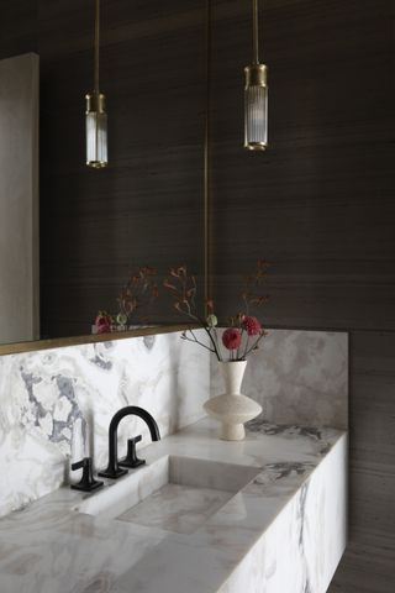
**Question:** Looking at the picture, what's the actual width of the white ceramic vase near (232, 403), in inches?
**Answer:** approx. 6.1 inches

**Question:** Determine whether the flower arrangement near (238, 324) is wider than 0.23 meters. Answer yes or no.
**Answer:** yes

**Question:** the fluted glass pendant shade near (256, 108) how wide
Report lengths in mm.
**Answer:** approx. 64 millimeters

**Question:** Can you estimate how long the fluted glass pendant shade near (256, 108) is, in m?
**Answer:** approx. 0.245 meters

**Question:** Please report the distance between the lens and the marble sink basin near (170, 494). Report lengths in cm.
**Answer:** approx. 226.4 centimeters

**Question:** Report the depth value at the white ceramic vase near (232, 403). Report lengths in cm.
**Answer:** approx. 245.8 centimeters

